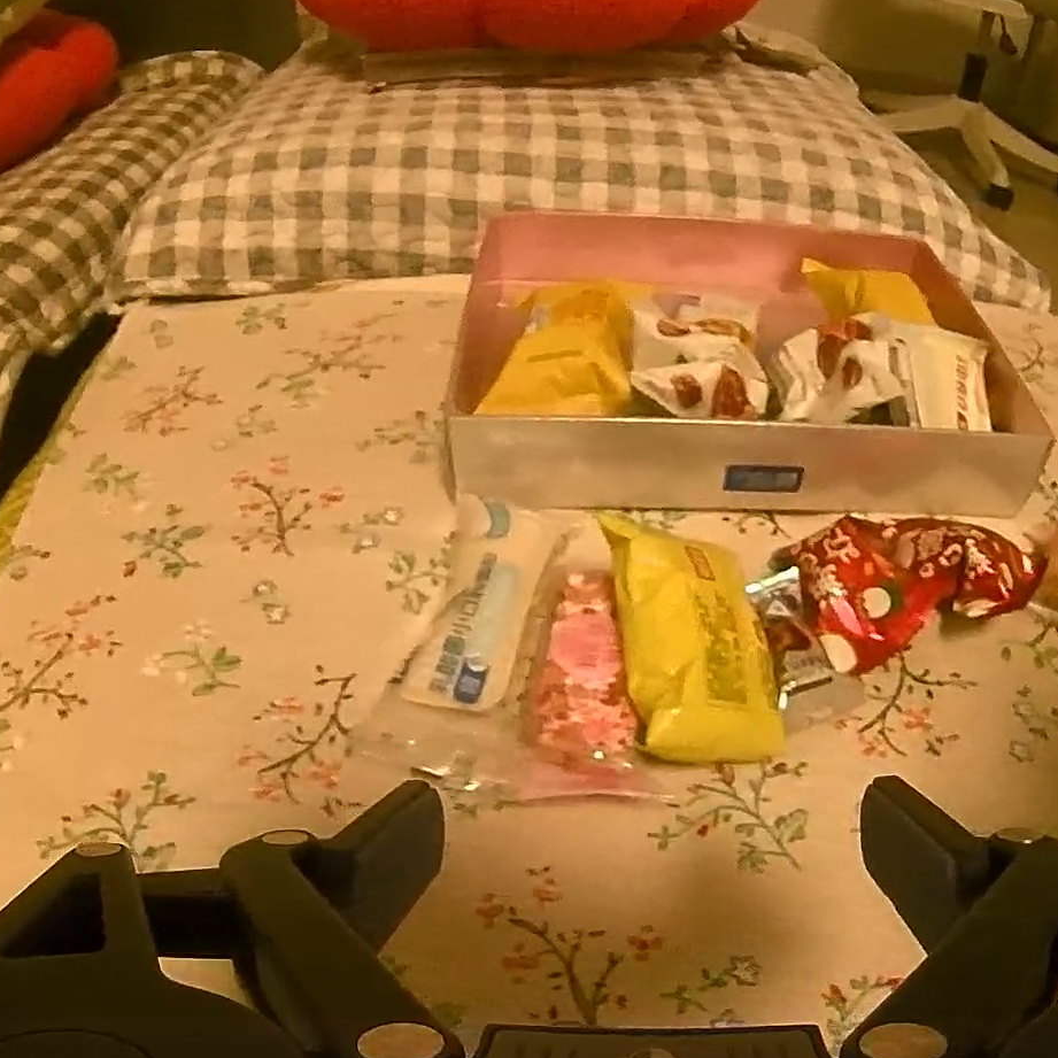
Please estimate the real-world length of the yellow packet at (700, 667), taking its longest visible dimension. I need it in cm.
Approx. 7 cm.
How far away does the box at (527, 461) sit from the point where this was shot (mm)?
Approx. 323 mm.
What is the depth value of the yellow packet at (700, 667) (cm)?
Approx. 24 cm.
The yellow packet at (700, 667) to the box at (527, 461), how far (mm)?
Approx. 122 mm.
